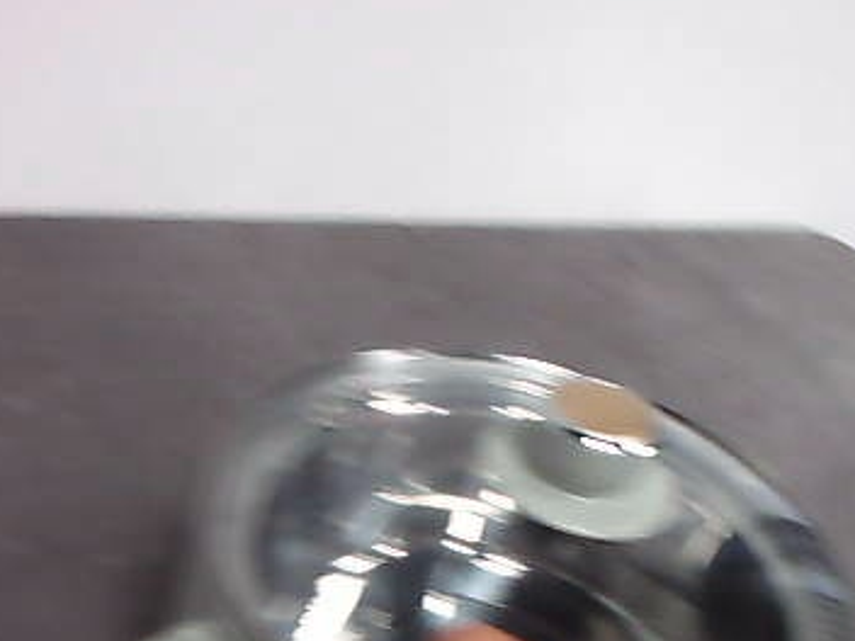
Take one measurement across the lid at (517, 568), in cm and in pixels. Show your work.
True size ≈ 23.5 cm
Opposite edges: (205, 549), (840, 589)
Size in pixels = √((840 − 205)² + (589 − 549)²) = 636 px
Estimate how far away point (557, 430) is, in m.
0.36
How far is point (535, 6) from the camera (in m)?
0.87
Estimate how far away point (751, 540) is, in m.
0.46
